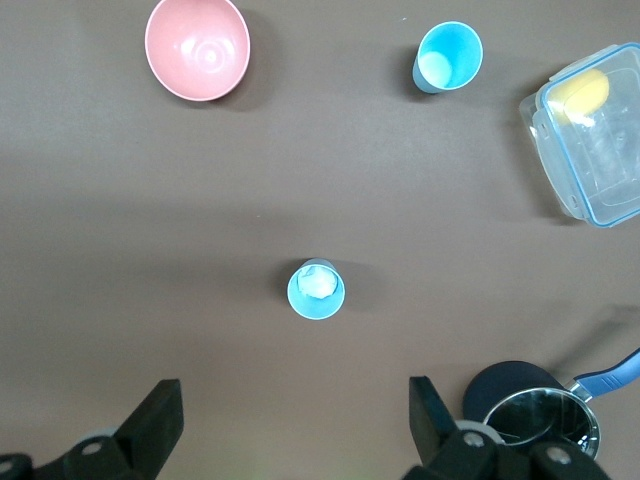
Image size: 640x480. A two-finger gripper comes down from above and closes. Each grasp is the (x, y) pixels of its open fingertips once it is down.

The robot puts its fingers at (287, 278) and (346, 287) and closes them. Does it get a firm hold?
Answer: Yes

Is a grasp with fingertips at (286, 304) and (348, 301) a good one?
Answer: Yes

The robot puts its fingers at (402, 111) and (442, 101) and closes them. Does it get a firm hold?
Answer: No

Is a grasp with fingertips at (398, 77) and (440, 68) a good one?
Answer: Yes

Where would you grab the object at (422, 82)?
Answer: [[415, 88], [430, 73]]

